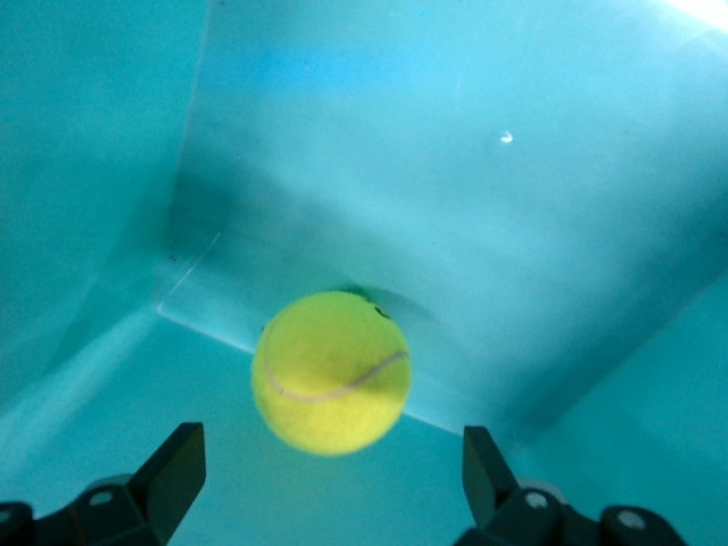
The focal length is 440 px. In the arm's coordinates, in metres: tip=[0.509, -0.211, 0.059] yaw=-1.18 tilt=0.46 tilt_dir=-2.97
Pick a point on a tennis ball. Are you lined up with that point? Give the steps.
Tennis ball: pixel (331, 371)
Spot straight below the gripper: (341, 417)
Gap right in the image ≈ -0.004 m
Gap up in the image ≈ 0.016 m
Image right, in the arm's axes = (cos(yaw), sin(yaw)) = (cos(-1.18), sin(-1.18)) = (0.381, -0.925)
Image up, in the arm's axes = (-sin(yaw), cos(yaw)) = (0.925, 0.381)
Move = gap right × image right + gap up × image up = -0.004 × (0.381, -0.925) + 0.016 × (0.925, 0.381) = (0.013, 0.010) m
Target = tip + move = (0.509, -0.211) + (0.013, 0.010) = (0.522, -0.201) m
Length of the move = √(0.013² + 0.010²) = 0.016 m
Lined up (within 0.02 m)? 0.016 < 0.02, so yes
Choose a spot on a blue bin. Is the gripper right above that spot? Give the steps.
Blue bin: pixel (113, 172)
Spot straight below the gripper: (341, 417)
Gap right in the image ≈ -0.074 m
Gap up in the image ≈ 0.091 m
Image right, in the arm's axes = (cos(yaw), sin(yaw)) = (cos(-1.18), sin(-1.18)) = (0.381, -0.925)
Image up, in the arm's axes = (-sin(yaw), cos(yaw)) = (0.925, 0.381)
Move = gap right × image right + gap up × image up = -0.074 × (0.381, -0.925) + 0.091 × (0.925, 0.381) = (0.056, 0.103) m
Target = tip + move = (0.509, -0.211) + (0.056, 0.103) = (0.565, -0.108) m
Length of the move = √(0.056² + 0.103²) = 0.117 m
Lined up (within 0.02 m)? 0.117 ≥ 0.02, so no
